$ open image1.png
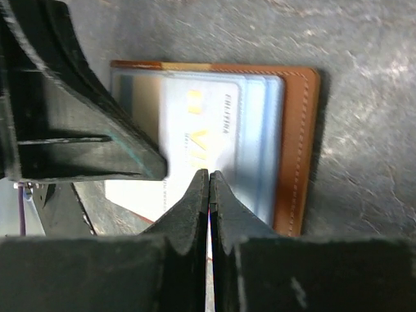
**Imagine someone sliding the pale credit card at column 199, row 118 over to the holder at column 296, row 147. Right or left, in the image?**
Right

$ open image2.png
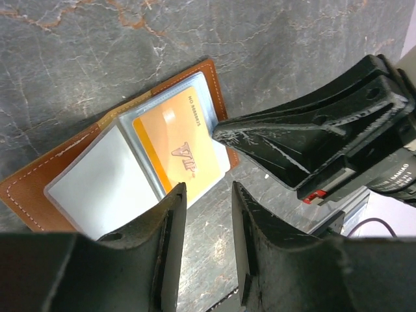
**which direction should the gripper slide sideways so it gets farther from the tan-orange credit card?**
Right

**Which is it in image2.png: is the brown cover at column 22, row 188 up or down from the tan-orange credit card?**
Down

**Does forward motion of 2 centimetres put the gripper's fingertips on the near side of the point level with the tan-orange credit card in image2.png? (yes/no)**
Yes

